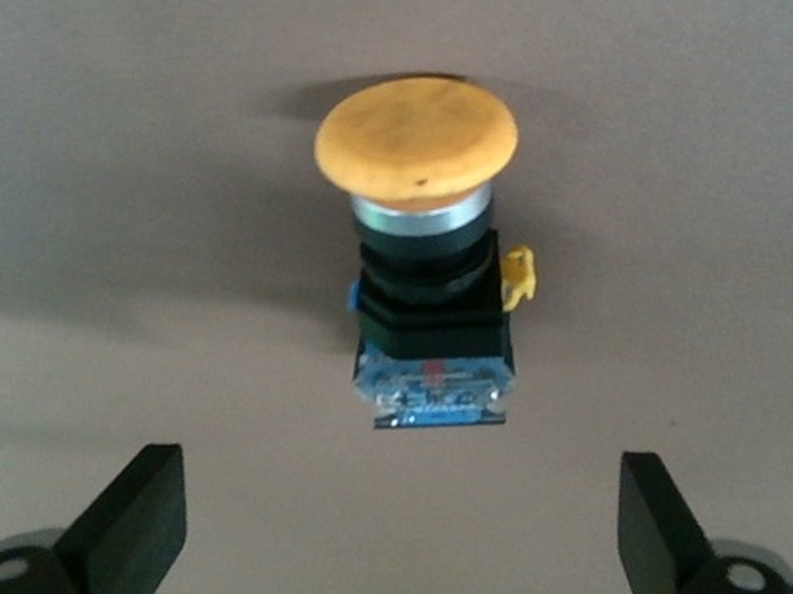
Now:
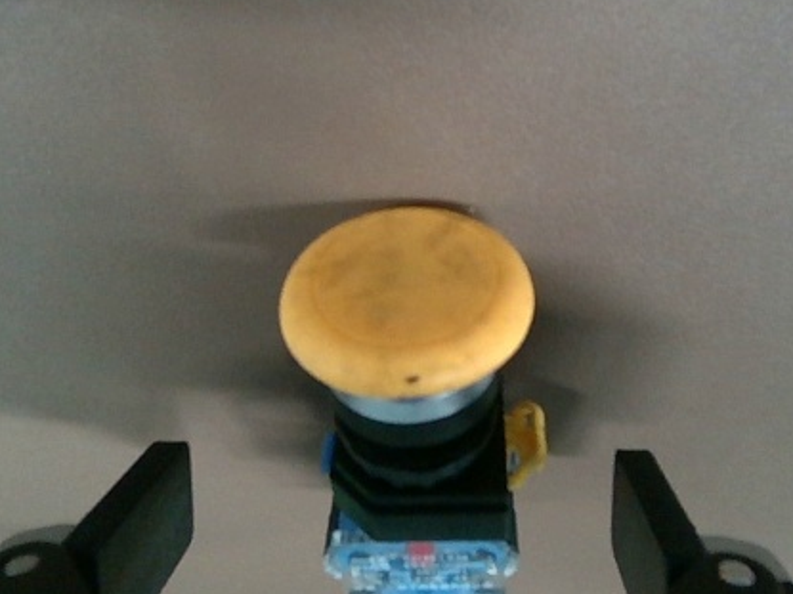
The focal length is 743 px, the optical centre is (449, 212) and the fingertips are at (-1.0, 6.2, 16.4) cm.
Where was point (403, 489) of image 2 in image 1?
[417, 307]
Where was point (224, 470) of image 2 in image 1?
[242, 366]
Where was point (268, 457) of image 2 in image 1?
[286, 340]
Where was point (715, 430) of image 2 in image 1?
[683, 283]
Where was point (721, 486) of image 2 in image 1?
[692, 338]
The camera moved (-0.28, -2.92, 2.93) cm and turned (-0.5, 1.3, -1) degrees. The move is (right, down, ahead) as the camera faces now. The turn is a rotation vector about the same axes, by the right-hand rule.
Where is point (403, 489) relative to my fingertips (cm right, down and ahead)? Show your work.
Same point in image 1: (417, 307)
Lens distortion: small
With the camera's turn undone = (417, 307) rotated by (0.5, -1.3, 1) degrees = (399, 300)
Parallax in y = 300 − 489 = -189 px
Pixels from centre = 300 − 212 = 88 px
Depth = (focal length × move down − pixels from centre × move ahead) ÷ parallax = (743 × (-2.92) − 88 × 2.93) ÷ (-189) = (-2169.56 − 257.84) ÷ (-189) = -2427.4 ÷ (-189) = 12.8 cm
Right of the camera = (x − centre x) × depth ÷ focal length = (403 − 449) × 12.8 ÷ 743 = -0.8 cm
Down from the camera = (y − centre y) × depth ÷ focal length = (489 − 212) × 12.8 ÷ 743 = 4.8 cm
From the fingertips = (right, down, depth) − fingertips = (-0.8, 4.8, 12.8) − (-1.0, 6.2, 16.4) = (0.2, -1.4, -3.6) cm
Between the fingers? maybe
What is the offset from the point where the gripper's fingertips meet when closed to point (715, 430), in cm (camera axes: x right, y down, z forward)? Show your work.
Same point in image 1: (683, 283)
Lens distortion: small
With the camera's turn undone = (683, 283) rotated by (0.5, -1.3, 1) degrees = (663, 280)
Parallax in y = 280 − 430 = -150 px
Pixels from centre = 280 − 212 = 68 px
Depth = (focal length × move down − pixels from centre × move ahead) ÷ parallax = (743 × (-2.92) − 68 × 2.93) ÷ (-150) = (-2169.56 − 199.24) ÷ (-150) = -2368.8 ÷ (-150) = 15.8 cm
Right of the camera = (x − centre x) × depth ÷ focal length = (715 − 449) × 15.8 ÷ 743 = 5.7 cm
Down from the camera = (y − centre y) × depth ÷ focal length = (430 − 212) × 15.8 ÷ 743 = 4.6 cm
From the fingertips = (right, down, depth) − fingertips = (5.7, 4.6, 15.8) − (-1.0, 6.2, 16.4) = (6.7, -1.6, -0.6) cm
Between the fingers? no
